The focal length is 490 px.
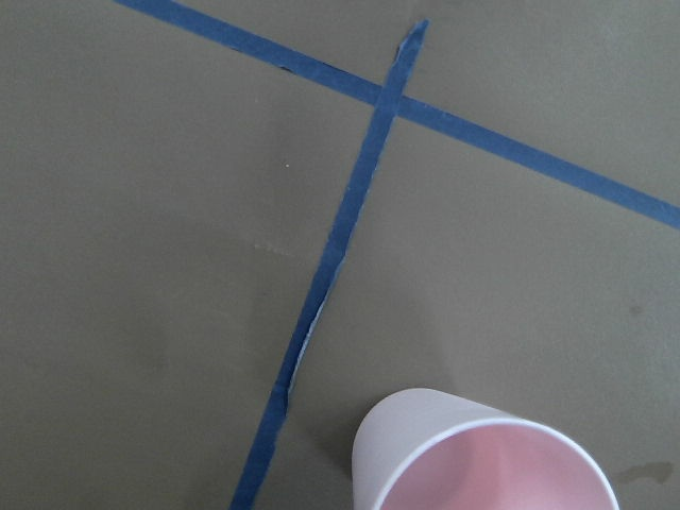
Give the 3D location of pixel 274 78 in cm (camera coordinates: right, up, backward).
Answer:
(-2.9, 7.8, -21.5)

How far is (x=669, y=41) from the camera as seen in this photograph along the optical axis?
9.39 inches

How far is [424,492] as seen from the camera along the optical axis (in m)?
0.21

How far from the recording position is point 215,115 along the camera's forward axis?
0.693 feet

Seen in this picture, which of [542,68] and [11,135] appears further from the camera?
[542,68]

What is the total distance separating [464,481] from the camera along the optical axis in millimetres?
213

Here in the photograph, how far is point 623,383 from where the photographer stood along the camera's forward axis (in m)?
0.23

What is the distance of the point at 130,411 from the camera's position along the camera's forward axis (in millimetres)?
204

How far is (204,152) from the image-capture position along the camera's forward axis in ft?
0.69

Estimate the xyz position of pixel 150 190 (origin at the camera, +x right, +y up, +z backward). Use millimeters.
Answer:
(-80, 28, -207)

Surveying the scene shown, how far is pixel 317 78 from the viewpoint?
217mm

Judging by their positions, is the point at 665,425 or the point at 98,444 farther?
the point at 665,425

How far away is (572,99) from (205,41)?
16.8 cm

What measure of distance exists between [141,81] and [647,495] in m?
0.29

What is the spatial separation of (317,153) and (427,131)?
51 mm

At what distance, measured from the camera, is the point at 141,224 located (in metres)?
0.21

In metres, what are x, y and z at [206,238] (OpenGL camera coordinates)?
(-0.057, 0.008, -0.209)

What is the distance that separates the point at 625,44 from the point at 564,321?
5.36 inches

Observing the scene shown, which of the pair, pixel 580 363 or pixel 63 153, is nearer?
pixel 63 153

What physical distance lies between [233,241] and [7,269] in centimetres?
9.0

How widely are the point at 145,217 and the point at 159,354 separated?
57 millimetres
